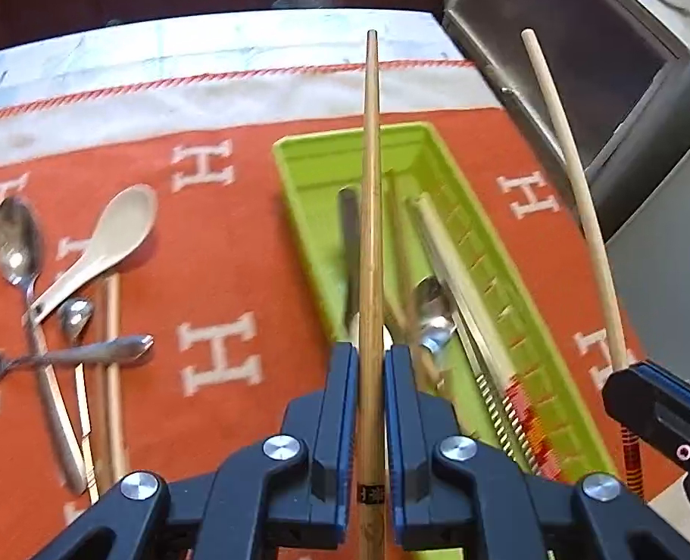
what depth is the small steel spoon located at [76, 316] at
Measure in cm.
26.1 cm

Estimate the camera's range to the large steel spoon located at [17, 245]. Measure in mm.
263 mm

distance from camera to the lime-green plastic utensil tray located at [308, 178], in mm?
330 mm

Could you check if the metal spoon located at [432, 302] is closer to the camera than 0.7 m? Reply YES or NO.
YES

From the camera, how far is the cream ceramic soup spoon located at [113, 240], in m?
0.281 m

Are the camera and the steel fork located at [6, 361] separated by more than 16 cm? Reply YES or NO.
YES

